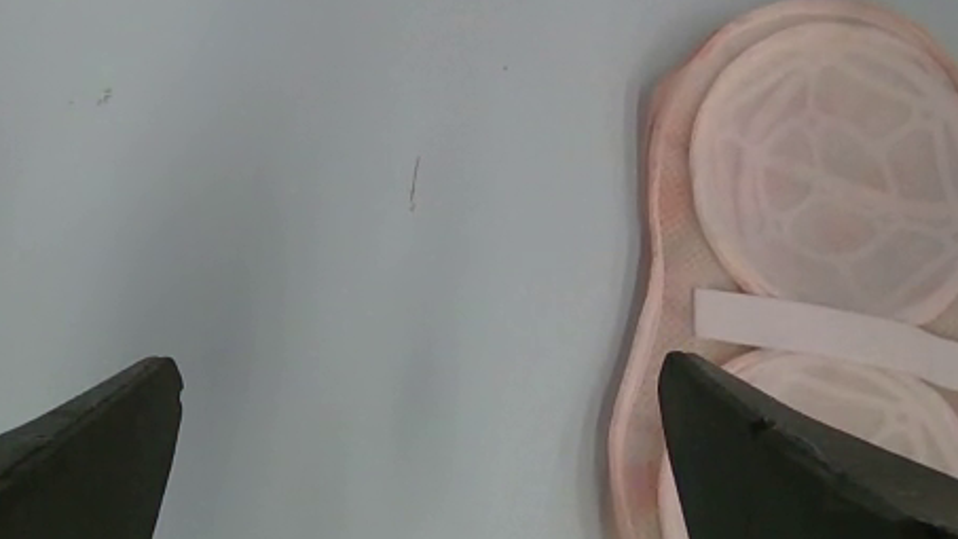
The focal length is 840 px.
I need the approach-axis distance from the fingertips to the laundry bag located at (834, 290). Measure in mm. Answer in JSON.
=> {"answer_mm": 145}
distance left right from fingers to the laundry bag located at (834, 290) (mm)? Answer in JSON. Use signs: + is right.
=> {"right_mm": 187}
